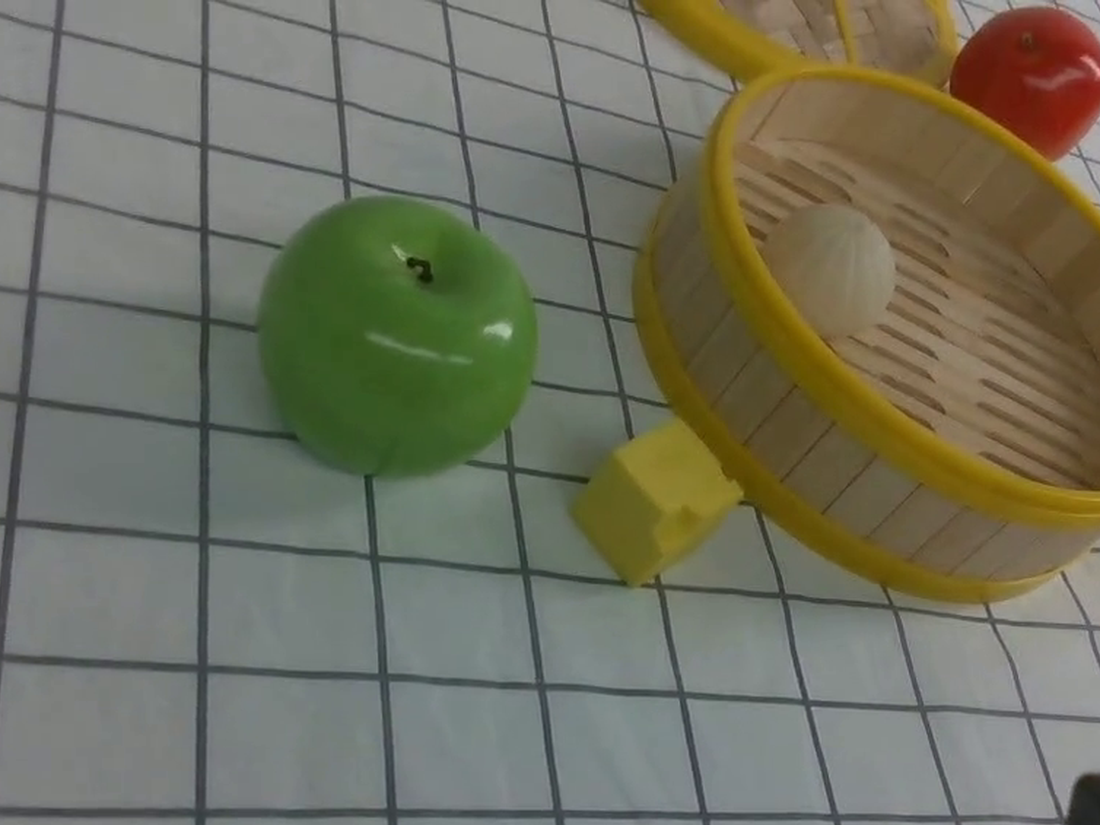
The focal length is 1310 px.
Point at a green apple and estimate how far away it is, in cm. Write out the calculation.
Location: (397, 316)
Edges: (258, 335), (536, 335)
Span in pixels = 536 - 258 = 278 px
Physical span ≈ 7.8 cm
Depth = focal length × physical span / span in pixels = 1310 × 7.8 / 278 = 36.8 cm
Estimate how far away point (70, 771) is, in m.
0.319
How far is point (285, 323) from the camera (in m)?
0.367
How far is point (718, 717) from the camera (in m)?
0.421
